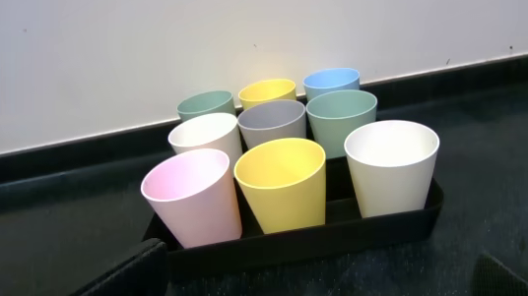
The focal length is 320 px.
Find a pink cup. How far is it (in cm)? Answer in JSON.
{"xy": [195, 198], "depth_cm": 24.5}
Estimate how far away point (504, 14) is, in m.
0.461
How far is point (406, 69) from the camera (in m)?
0.479
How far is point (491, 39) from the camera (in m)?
0.476
